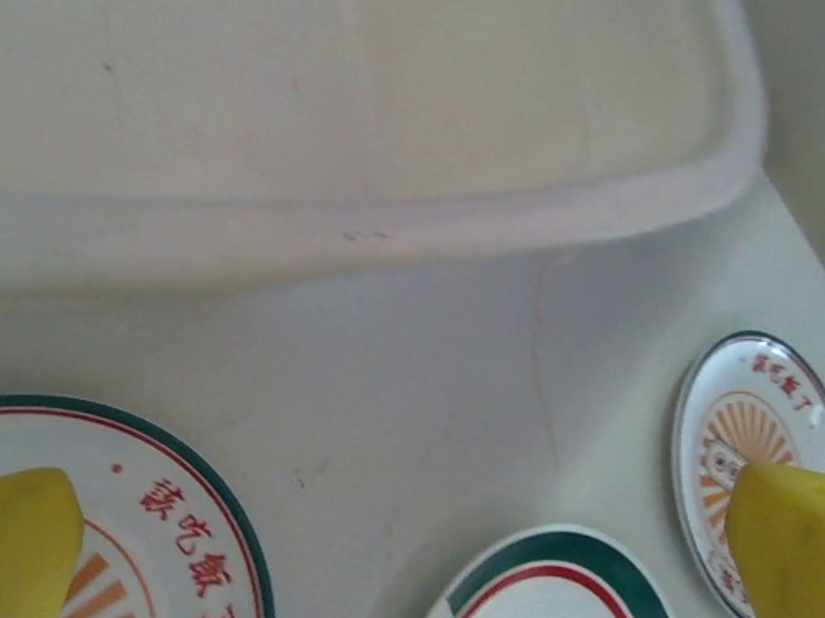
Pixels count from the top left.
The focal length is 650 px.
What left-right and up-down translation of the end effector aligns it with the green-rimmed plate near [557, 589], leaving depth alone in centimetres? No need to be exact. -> 8 right, 21 down
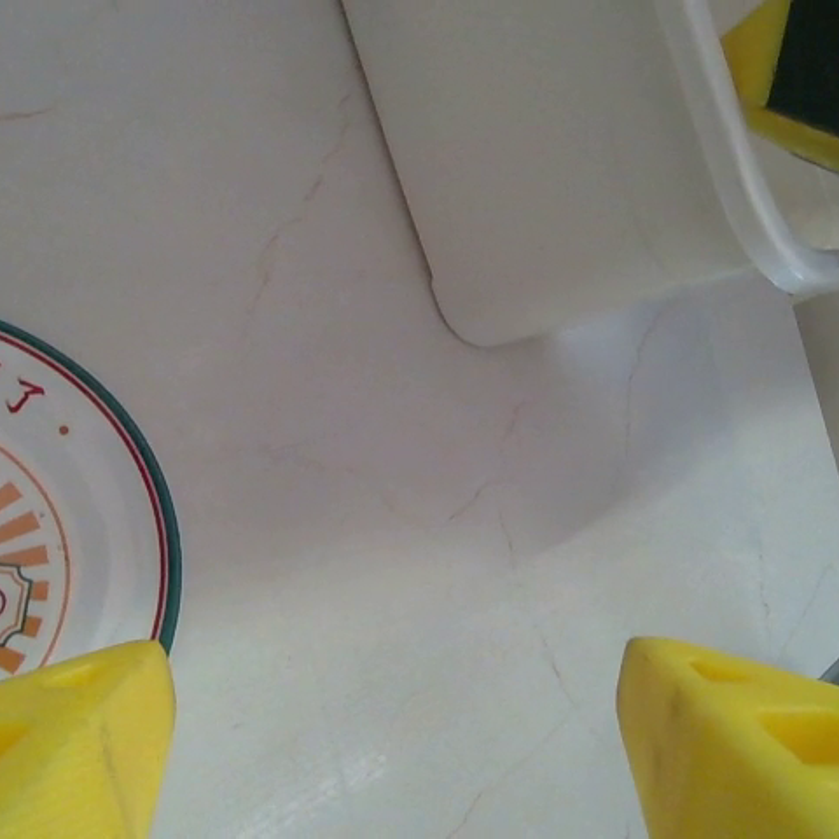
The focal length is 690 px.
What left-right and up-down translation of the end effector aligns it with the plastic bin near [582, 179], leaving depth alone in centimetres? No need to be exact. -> 8 right, 4 up
